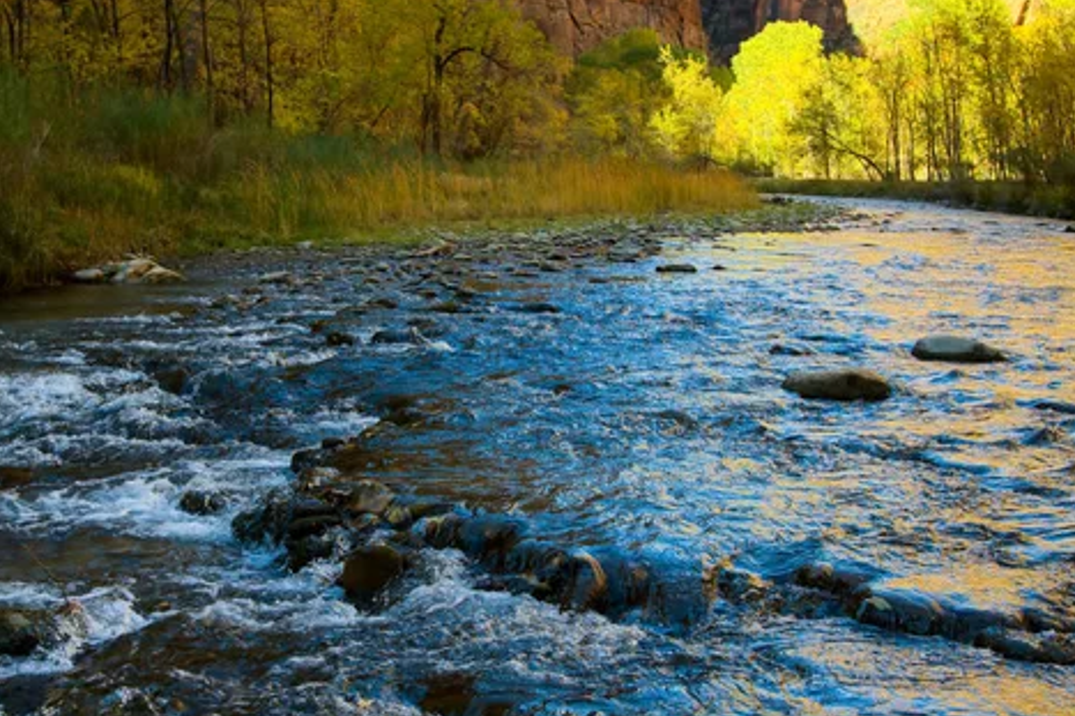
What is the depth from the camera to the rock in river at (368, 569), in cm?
328.7
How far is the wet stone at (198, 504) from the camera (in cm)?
404.3
